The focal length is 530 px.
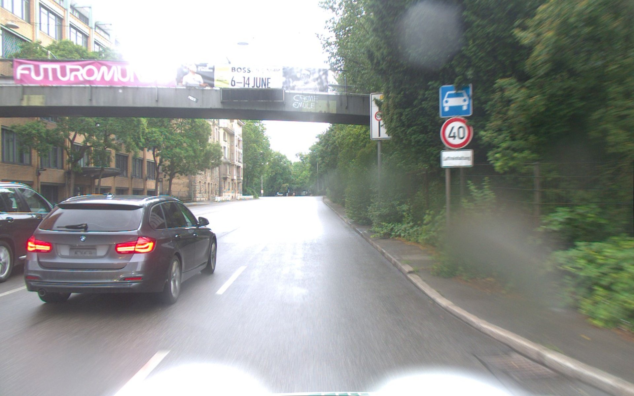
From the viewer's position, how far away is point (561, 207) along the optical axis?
940 cm

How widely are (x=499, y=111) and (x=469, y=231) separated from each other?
242cm

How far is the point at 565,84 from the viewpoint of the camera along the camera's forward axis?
941 cm

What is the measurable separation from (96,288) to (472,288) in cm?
555

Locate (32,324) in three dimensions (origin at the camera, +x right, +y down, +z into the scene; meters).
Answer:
(-3.26, 1.39, 5.99)

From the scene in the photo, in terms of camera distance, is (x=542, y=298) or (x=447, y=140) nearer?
(x=542, y=298)

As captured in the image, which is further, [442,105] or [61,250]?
[442,105]

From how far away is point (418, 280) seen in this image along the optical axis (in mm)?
9367

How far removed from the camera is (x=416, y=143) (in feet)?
38.0

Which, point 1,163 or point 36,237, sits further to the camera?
point 1,163

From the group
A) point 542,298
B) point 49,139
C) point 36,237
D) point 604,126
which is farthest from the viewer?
point 49,139

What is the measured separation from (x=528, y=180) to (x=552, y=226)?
1697 mm

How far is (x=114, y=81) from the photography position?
2068cm

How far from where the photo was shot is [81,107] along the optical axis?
20682 mm

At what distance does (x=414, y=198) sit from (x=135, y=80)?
12009 mm

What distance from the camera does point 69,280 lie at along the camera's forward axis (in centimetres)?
589

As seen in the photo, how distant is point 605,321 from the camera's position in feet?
19.9

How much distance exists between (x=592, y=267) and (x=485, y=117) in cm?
509

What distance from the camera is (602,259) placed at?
285 inches

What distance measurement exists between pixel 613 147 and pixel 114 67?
18.3 meters

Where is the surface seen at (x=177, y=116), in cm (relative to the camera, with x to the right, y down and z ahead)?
(-629, -322, 2311)

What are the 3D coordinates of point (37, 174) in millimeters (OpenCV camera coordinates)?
(-26028, -1747, 48786)

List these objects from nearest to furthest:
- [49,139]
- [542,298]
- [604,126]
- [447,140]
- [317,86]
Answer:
1. [542,298]
2. [604,126]
3. [447,140]
4. [317,86]
5. [49,139]
